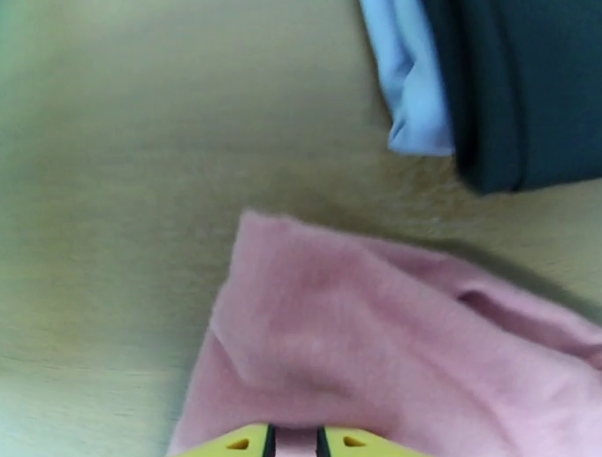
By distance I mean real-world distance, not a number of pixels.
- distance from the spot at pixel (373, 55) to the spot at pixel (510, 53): 5.4 centimeters
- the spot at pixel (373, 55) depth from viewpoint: 11.2 centimeters
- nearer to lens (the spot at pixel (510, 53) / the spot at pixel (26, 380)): The spot at pixel (510, 53)
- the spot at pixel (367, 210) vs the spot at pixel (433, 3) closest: The spot at pixel (433, 3)
